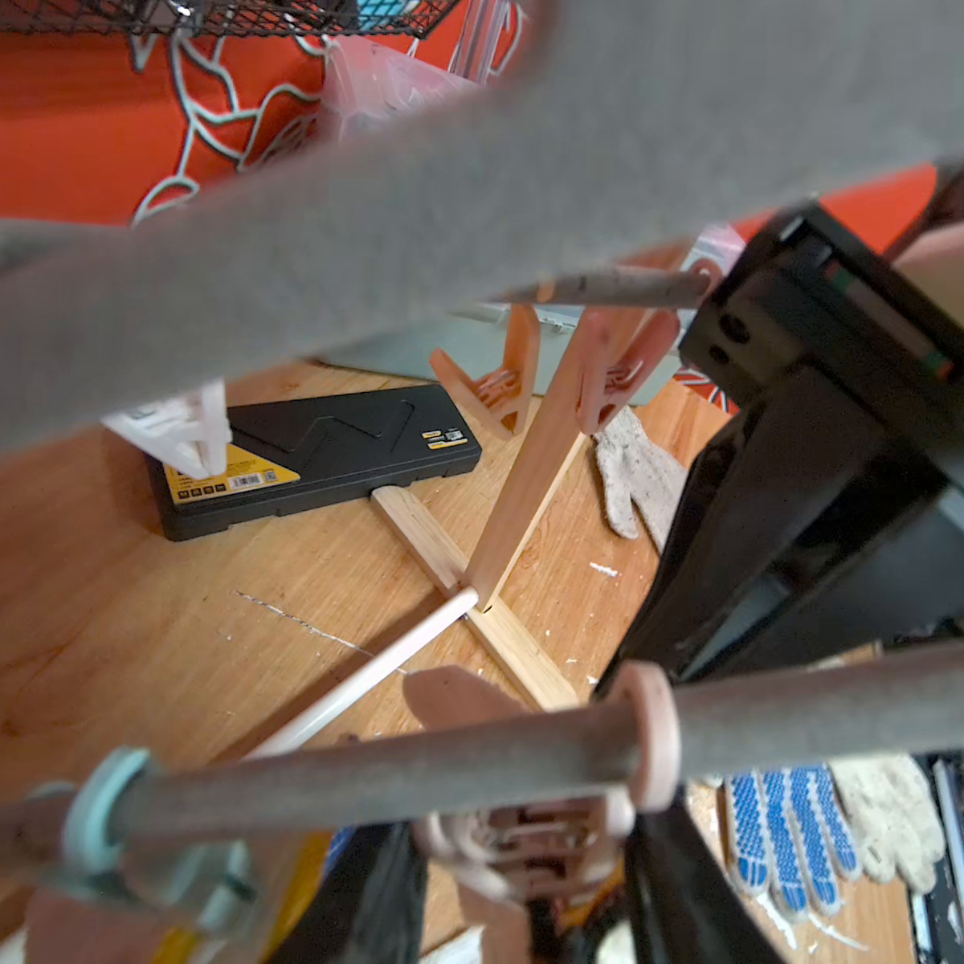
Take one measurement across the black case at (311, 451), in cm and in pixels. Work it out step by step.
Actual span ≈ 9.1 cm
Endpoints: (299, 399), (325, 506)
Apparent span = sqrt((325 - 299)^2 + (506 - 399)^2) = 110 px
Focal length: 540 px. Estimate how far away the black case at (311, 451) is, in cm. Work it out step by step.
Depth = focal length * actual span / apparent span = 540 * 9.1 / 110 = 44.7 cm
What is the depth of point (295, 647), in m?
0.346
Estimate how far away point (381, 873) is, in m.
0.067
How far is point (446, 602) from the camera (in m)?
0.380
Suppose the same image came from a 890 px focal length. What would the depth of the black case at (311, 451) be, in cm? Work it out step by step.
Depth = focal length * actual span / apparent span = 890 * 9.1 / 110 = 73.6 cm
